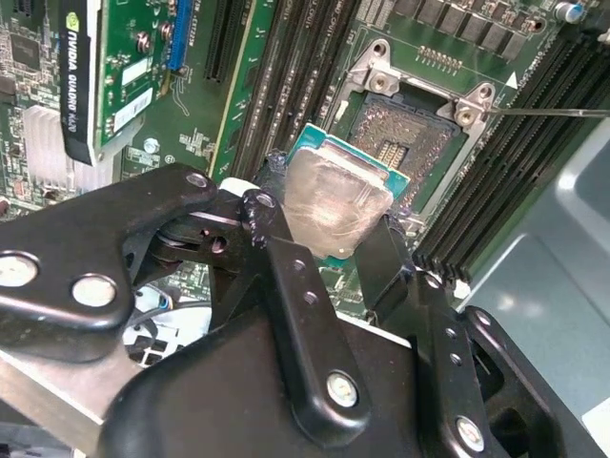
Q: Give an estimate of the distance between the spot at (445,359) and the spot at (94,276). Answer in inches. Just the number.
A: 3
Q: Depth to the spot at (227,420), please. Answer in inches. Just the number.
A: 2
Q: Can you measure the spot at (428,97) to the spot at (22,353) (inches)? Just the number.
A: 7
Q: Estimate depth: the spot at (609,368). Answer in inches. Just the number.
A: 6
